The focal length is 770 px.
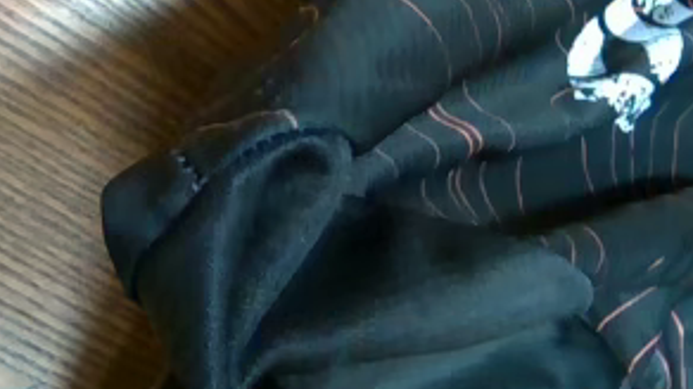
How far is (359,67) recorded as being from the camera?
7.14 inches

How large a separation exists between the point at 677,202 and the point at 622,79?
0.136 ft

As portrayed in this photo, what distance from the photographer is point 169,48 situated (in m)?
0.186

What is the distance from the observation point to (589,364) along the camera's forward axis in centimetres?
24.1

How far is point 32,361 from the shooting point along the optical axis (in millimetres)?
183

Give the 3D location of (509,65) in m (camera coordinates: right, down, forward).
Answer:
(0.042, -0.035, 0.211)

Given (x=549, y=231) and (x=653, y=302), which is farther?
(x=653, y=302)

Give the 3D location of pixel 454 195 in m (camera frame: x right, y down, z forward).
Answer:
(0.028, 0.000, 0.213)

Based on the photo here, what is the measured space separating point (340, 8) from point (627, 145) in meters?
0.103

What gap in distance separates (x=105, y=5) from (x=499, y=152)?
11.1 centimetres

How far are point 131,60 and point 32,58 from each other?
0.078 ft

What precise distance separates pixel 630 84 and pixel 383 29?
8.5 cm

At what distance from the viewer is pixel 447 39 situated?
7.73 inches

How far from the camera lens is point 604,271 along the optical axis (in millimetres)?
233

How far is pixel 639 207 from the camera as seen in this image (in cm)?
23.9

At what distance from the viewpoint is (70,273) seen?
184 mm

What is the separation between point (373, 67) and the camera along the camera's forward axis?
0.603ft

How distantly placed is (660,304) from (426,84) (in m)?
0.110

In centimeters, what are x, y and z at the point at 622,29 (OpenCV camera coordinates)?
(7.8, -4.7, 23.0)
